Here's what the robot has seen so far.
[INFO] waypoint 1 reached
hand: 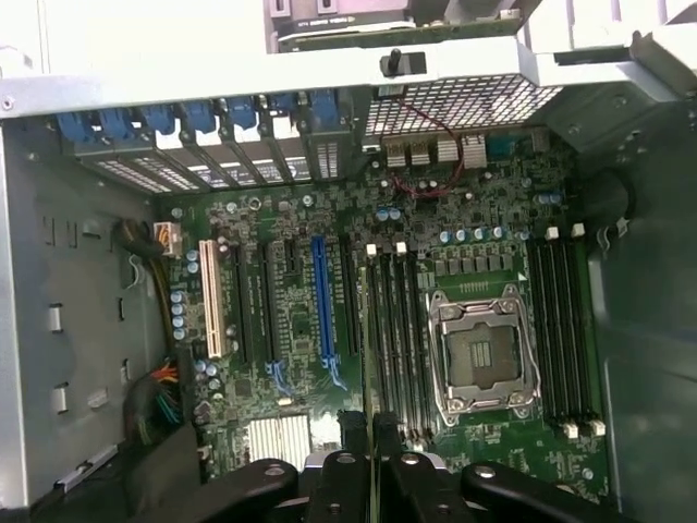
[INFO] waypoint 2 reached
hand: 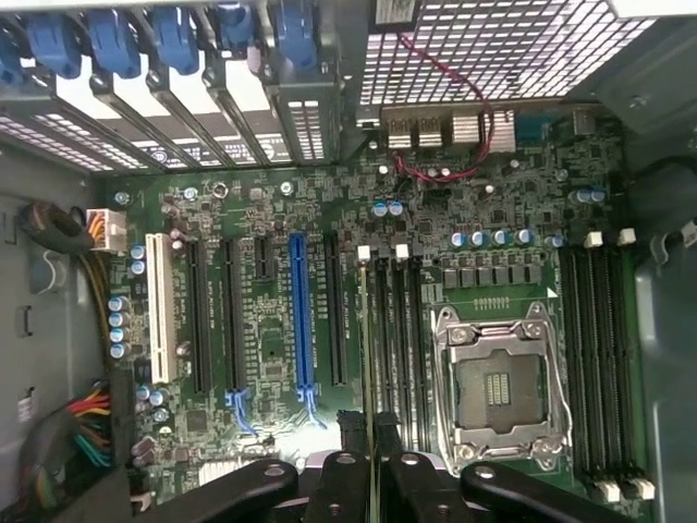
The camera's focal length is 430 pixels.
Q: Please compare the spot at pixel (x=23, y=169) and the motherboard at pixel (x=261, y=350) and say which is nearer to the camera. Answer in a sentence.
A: In this photo, of the spot at pixel (x=23, y=169) and the motherboard at pixel (x=261, y=350), the one closer to the camera is the spot at pixel (x=23, y=169).
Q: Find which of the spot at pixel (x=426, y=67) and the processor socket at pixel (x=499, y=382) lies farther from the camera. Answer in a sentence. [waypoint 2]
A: Of the spot at pixel (x=426, y=67) and the processor socket at pixel (x=499, y=382), the more remote from the camera is the processor socket at pixel (x=499, y=382).
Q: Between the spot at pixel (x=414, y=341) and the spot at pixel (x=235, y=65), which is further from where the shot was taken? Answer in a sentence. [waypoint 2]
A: Between the spot at pixel (x=235, y=65) and the spot at pixel (x=414, y=341), the greater distance from the camera belongs to the spot at pixel (x=414, y=341).
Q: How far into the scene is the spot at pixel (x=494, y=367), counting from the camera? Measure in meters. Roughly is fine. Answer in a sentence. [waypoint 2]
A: Seen from the camera, the spot at pixel (x=494, y=367) lies at a depth of 0.26 metres.
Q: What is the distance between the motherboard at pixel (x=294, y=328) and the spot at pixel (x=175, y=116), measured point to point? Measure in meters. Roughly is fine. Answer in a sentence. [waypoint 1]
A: The actual distance between the motherboard at pixel (x=294, y=328) and the spot at pixel (x=175, y=116) is close to 0.17 metres.
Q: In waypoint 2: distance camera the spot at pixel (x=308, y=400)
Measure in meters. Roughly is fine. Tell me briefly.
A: The spot at pixel (x=308, y=400) sits 0.24 metres from the camera.
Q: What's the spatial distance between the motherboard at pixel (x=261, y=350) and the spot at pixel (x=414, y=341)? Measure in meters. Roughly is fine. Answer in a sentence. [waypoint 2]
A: The estimated distance from the spot at pixel (x=414, y=341) to the motherboard at pixel (x=261, y=350) is 0.09 metres.
